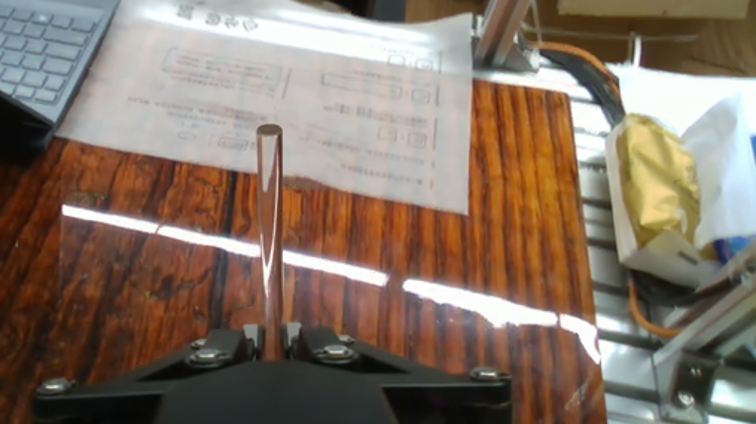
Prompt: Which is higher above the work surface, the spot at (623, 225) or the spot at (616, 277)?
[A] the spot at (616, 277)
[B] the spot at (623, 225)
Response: [B]

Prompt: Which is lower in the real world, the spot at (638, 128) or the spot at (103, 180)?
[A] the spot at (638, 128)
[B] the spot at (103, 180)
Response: [B]

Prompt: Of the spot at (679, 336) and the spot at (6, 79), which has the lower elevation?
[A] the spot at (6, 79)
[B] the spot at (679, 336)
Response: [A]

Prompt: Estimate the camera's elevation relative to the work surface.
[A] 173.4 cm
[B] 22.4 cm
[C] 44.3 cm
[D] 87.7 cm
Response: [C]

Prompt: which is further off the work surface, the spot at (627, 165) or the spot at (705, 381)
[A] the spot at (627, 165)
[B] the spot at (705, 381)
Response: [A]

